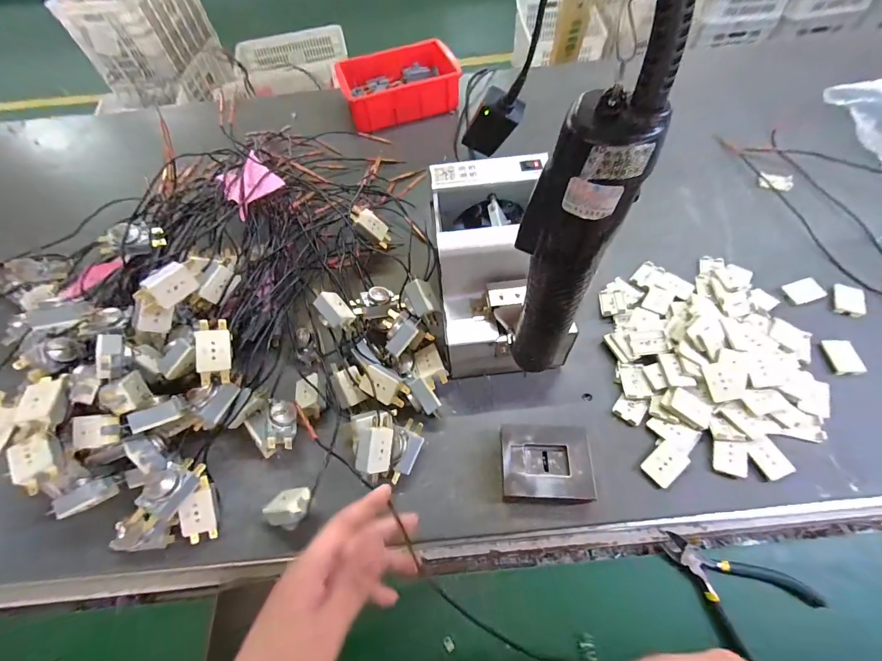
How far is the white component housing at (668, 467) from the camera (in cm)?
36.0
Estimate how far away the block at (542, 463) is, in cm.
35.5
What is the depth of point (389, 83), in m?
0.652
